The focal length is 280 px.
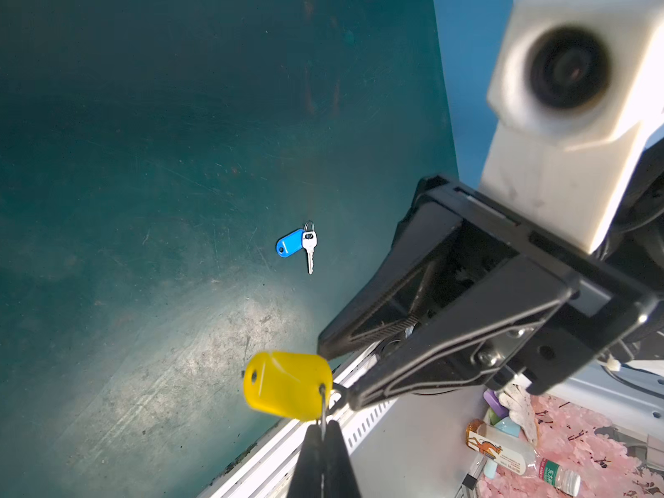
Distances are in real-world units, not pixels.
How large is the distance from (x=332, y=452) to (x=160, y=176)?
27.5cm

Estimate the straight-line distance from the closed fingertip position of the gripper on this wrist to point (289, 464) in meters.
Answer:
0.34

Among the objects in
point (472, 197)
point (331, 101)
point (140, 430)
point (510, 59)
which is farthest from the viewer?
point (331, 101)

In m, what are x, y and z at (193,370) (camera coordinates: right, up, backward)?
(-0.147, -0.120, -0.278)

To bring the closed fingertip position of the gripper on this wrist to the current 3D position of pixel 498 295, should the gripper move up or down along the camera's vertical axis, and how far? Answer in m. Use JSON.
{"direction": "up", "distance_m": 0.043}

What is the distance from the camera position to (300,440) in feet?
1.19

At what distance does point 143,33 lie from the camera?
0.846 ft

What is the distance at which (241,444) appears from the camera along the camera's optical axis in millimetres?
311

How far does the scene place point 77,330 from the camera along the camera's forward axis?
0.723 feet

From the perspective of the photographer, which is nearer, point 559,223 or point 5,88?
point 559,223

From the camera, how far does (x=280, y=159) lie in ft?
1.13

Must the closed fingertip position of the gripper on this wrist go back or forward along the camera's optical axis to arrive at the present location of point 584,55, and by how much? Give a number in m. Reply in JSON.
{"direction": "back", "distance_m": 0.019}

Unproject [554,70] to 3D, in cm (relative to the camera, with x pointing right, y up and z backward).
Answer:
(5.4, 4.0, -7.5)

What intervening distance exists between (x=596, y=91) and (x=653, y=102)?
0.01 meters

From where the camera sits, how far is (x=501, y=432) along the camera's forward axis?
653mm

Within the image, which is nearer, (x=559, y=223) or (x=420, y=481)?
(x=559, y=223)

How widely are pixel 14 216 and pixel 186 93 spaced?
169 mm

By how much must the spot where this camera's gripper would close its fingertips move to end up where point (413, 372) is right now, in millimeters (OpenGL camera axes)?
(39, 11, -27)

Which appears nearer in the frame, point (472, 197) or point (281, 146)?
point (472, 197)

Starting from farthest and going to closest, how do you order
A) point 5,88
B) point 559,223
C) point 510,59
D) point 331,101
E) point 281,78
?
1. point 331,101
2. point 281,78
3. point 5,88
4. point 559,223
5. point 510,59

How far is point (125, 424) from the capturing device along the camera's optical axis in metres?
0.24

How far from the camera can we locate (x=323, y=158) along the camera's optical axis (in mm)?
386

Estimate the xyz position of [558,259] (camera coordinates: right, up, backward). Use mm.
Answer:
(89, -5, -114)

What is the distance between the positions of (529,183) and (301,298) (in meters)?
0.29

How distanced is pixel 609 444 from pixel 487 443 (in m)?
0.43

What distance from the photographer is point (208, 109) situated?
292 mm

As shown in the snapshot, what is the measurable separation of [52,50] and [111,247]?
0.14 metres
